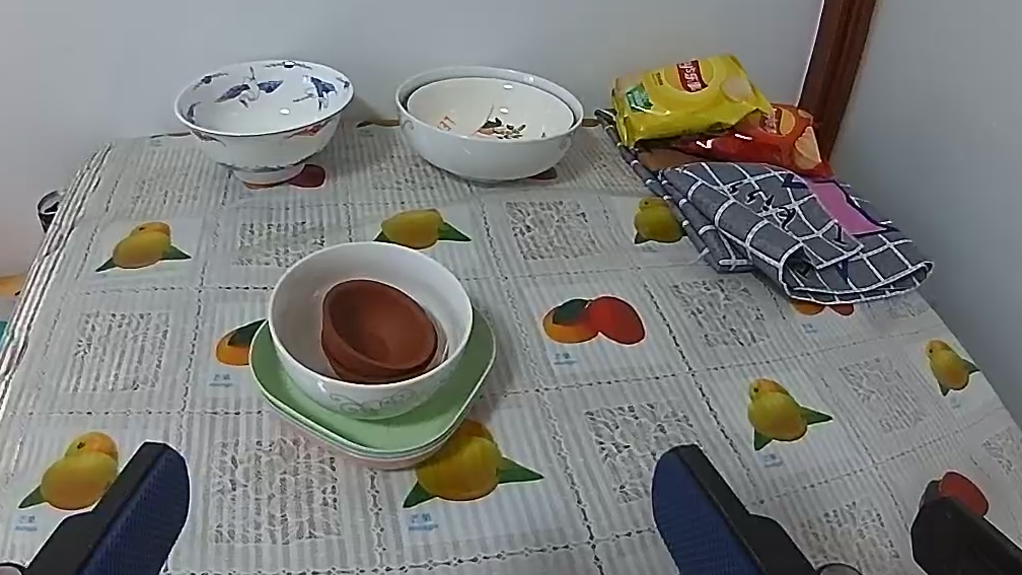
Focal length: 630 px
**Question:** How broad is the white bowl seen at (x=428, y=282) (cm)?
**Answer:** 12.1 centimetres

**Question:** What is the distance between the camera and the brown clay dish seen at (x=377, y=337) (cm)?
**Answer:** 38.3 centimetres

**Question:** What's the camera's distance to the white bowl seen at (x=428, y=282) (cm)?
**Answer:** 40.7 centimetres

**Question:** What depth would a depth sensor at the camera report for the green plate seen at (x=411, y=433) (cm)?
**Answer:** 35.1 centimetres

